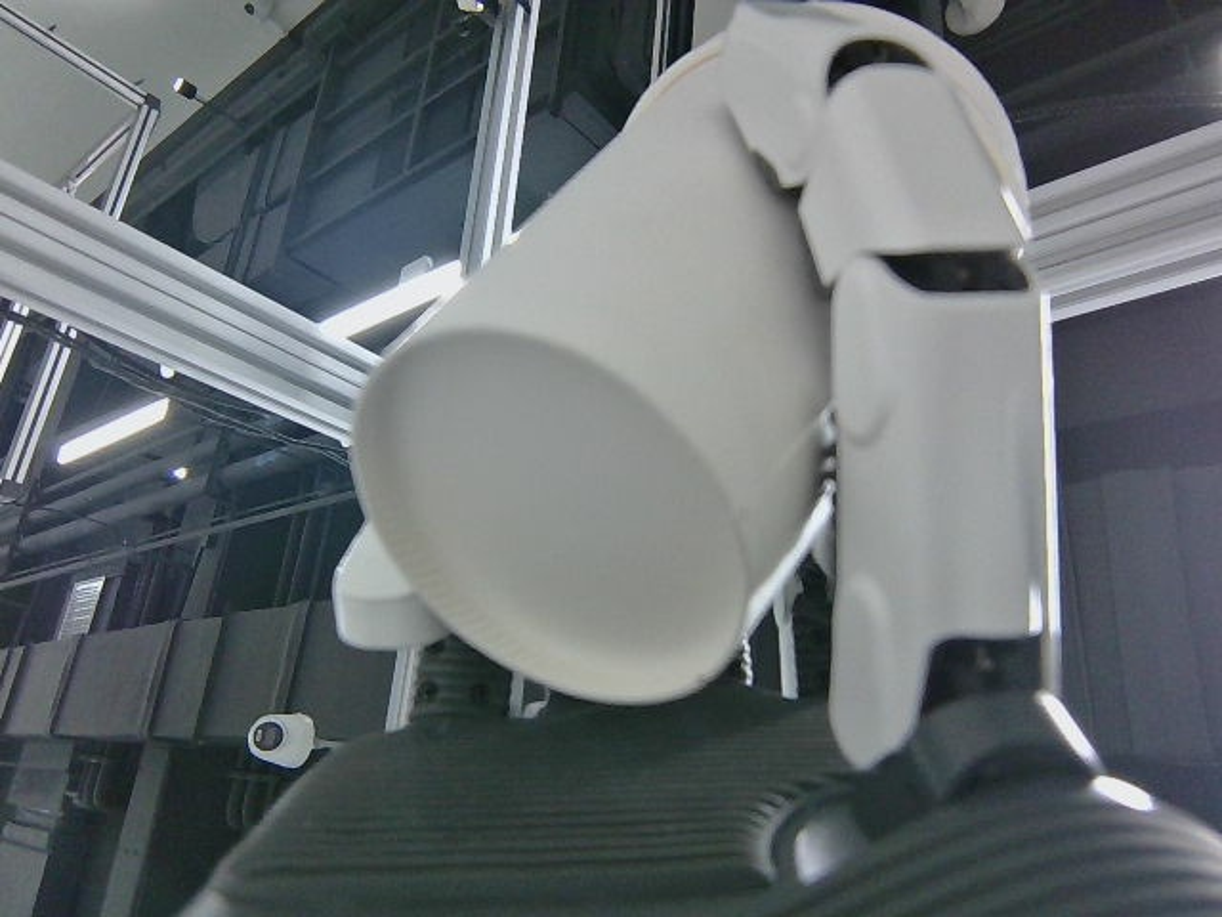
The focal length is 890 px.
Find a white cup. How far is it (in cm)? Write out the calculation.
Position in the image: (587, 444)
Endpoints: (498, 254), (792, 544)
Apparent size = √((792 - 498)² + (544 - 254)²) = 413 px
True size ≈ 5.0 cm
Depth = focal length · true size / apparent size = 890 · 5.0 / 413 = 10.8 cm
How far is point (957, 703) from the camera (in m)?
0.085
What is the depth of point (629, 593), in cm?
11.0
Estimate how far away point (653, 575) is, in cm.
10.6
